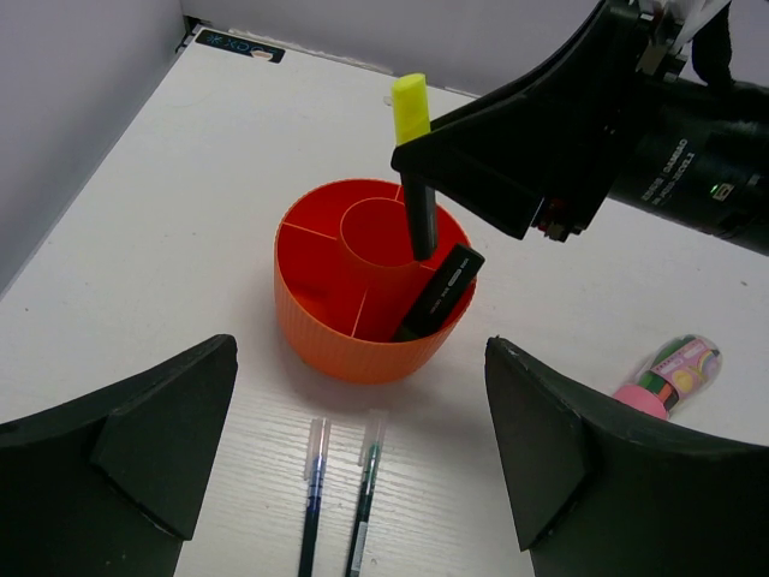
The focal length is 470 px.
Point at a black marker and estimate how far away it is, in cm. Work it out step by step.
Pixel: (436, 301)
Edge pixels: (424, 289), (452, 308)
Size in pixels = √((452 - 424)² + (308 - 289)²) = 34 px
Real size ≈ 2.4 cm
Distance = focal length · real size / size in pixels = 470 · 2.4 / 34 = 33.2 cm
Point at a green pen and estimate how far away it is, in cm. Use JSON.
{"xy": [377, 421], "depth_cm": 37.1}
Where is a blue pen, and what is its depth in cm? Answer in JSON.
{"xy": [321, 426], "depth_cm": 36.0}
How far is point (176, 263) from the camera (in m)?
0.418
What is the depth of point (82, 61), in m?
0.464
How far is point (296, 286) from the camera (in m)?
0.390
